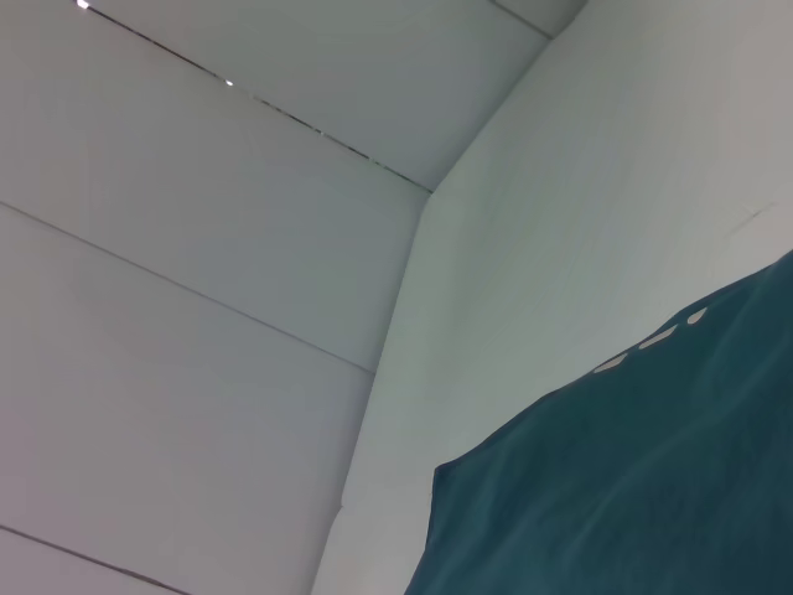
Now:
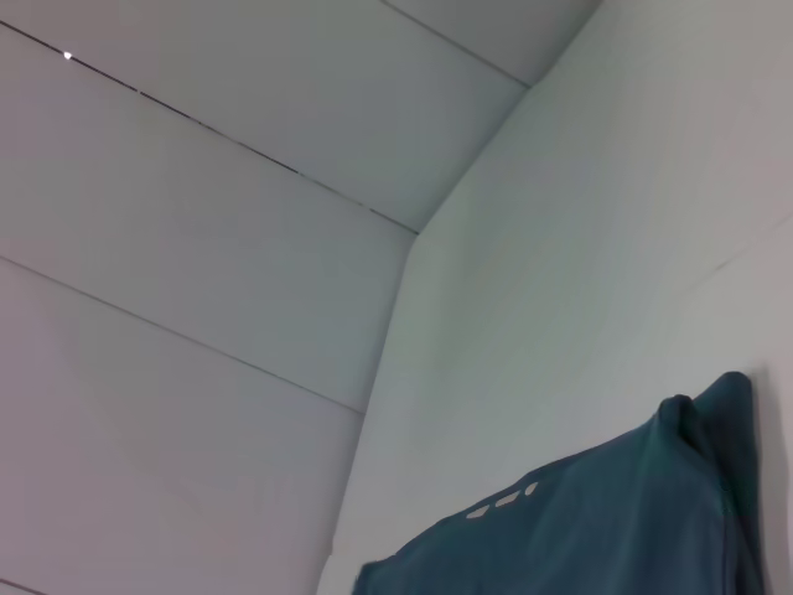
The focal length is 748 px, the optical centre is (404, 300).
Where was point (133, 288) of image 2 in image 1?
[141, 240]
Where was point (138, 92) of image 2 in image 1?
[147, 39]
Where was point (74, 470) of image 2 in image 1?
[81, 421]
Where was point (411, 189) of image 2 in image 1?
[426, 145]
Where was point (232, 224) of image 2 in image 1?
[242, 178]
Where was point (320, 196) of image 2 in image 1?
[332, 152]
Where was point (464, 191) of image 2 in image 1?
[480, 148]
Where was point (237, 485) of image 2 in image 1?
[245, 440]
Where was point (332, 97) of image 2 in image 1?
[346, 47]
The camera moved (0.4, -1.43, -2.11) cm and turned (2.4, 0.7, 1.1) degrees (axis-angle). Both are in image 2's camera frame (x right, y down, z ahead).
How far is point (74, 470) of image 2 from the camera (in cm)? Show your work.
Same point in image 1: (81, 421)
Lens distortion: small
Without the rotation = (81, 421) rotated by (-2.4, -0.7, -1.1) degrees = (70, 461)
Shift in y = 461 - 470 = -9 px, too small to triangulate
Depth by eye ≈ 93.2 cm
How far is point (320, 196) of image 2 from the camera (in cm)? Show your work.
Same point in image 1: (332, 152)
Lens distortion: small
Without the rotation = (332, 152) rotated by (-2.4, -0.7, -1.1) degrees = (321, 186)
Shift in y = 186 - 196 = -10 px
Pixels from centre = 186 - 300 = -114 px
Depth = (focal length · move down - pixels from centre · move ahead) / shift = (748 · (-1.43) - (-114) · (-2.11)) / (-10) = (-1069.64 - 240.54) / (-10) = -1310.18 / (-10) = 131.0 cm
